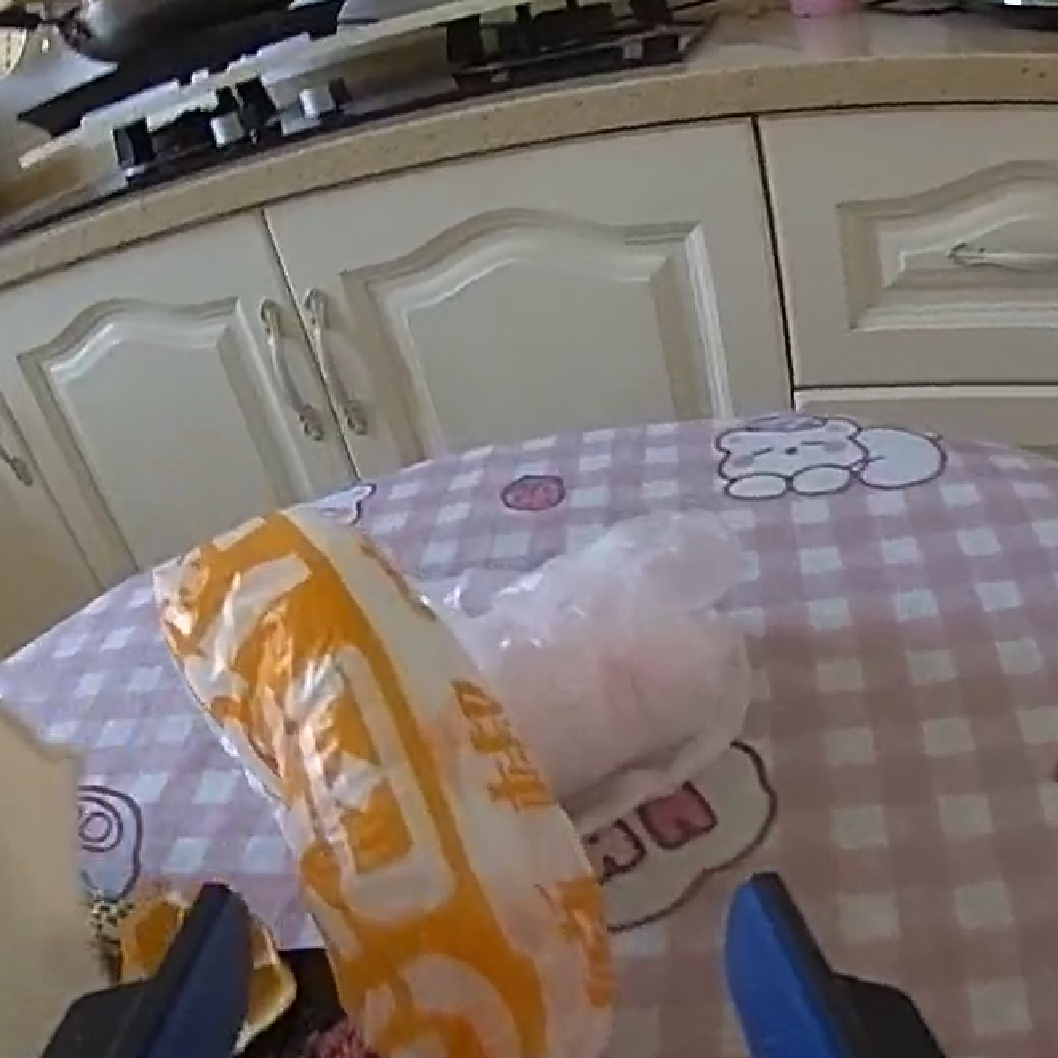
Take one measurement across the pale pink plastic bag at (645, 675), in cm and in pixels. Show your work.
Physical span ≈ 5.5 cm
Endpoints: (577, 548), (694, 766)
Span in pixels = √((694 - 577)² + (766 - 548)²) = 247 px
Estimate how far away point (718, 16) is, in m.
0.914
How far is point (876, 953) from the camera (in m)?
0.180
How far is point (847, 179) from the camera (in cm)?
61.1
